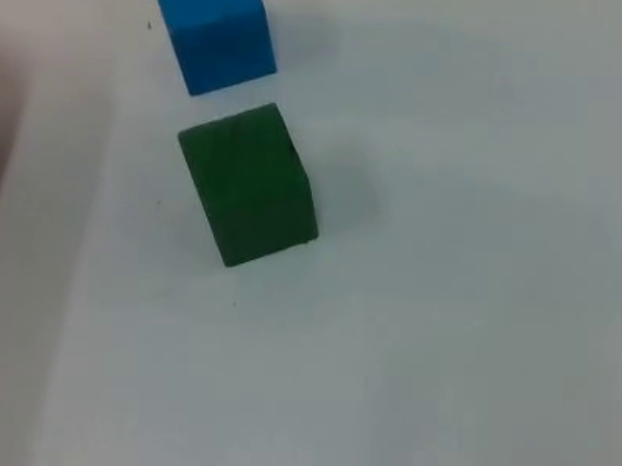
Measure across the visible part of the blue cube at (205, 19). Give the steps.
True span: about 4.8 cm
Edge pixels: (168, 32), (262, 1)
Span in the image = sqrt((262 - 168)^2 + (32 - 1)^2) = 99 px
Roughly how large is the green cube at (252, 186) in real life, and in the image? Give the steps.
True span: about 6.7 cm
Edge pixels: (227, 116), (276, 251)
Span in the image = sqrt((276 - 227)^2 + (251 - 116)^2) = 144 px
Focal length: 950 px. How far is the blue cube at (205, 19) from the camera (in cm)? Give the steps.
Distance = focal length * true span / span in the image = 950 * 4.8 / 99 = 46.1 cm
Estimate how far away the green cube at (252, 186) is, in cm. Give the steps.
Distance = focal length * true span / span in the image = 950 * 6.7 / 144 = 44.2 cm
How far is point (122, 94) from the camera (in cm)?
51.2
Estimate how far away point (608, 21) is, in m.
0.534
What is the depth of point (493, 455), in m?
0.422
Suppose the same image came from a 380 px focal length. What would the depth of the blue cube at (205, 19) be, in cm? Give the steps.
Distance = focal length * true span / span in the image = 380 * 4.8 / 99 = 18.4 cm
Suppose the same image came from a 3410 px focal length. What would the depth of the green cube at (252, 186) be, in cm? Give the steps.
Distance = focal length * true span / span in the image = 3410 * 6.7 / 144 = 158.7 cm
